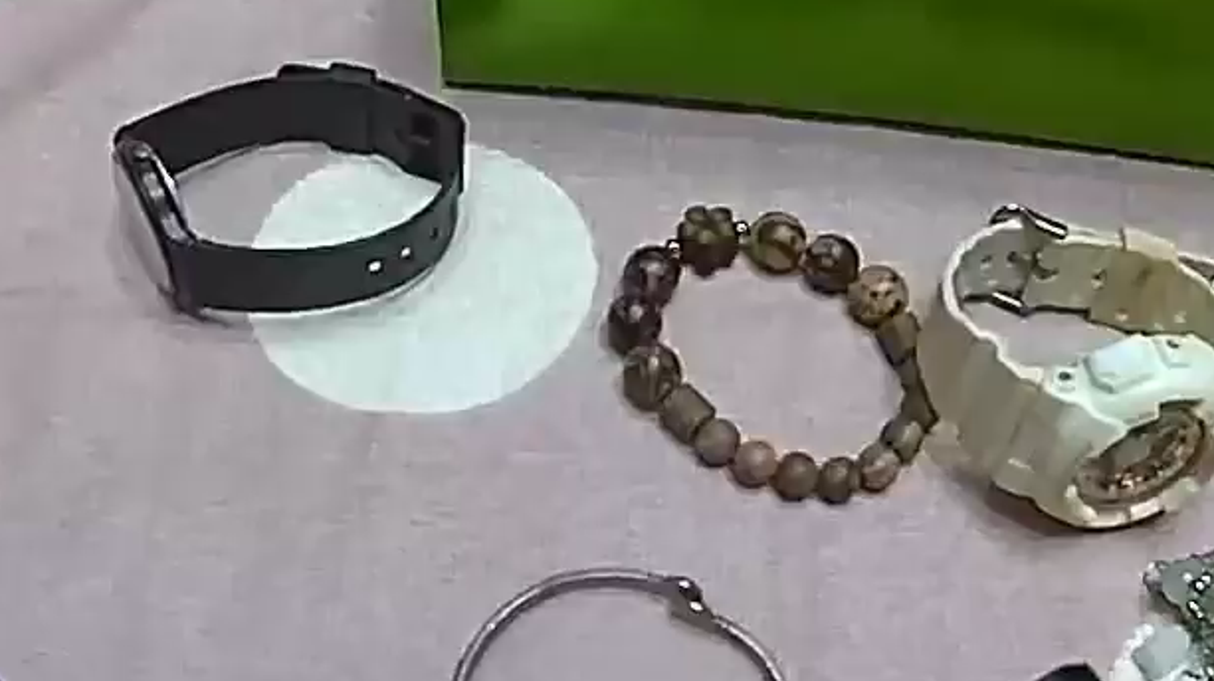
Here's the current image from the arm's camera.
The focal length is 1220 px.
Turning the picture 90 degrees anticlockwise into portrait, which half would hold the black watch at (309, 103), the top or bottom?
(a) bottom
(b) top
(a)
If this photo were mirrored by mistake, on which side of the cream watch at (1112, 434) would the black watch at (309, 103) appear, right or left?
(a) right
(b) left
(a)
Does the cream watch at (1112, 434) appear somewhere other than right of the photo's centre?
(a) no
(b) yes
(a)
